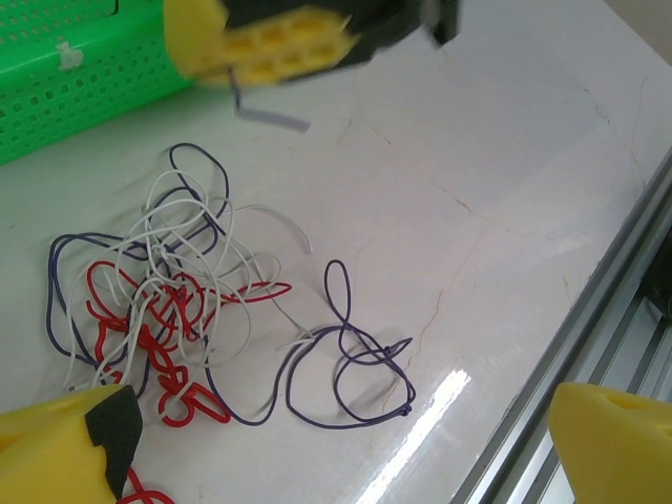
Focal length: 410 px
1. how far ahead of the gripper tips is the green basket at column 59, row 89 along its axis
Give it in inches. Number only.
5.4
2. Shift needed to aim at the green basket, excluding any forward motion (inches)?
5.3 to the left / 2.2 up
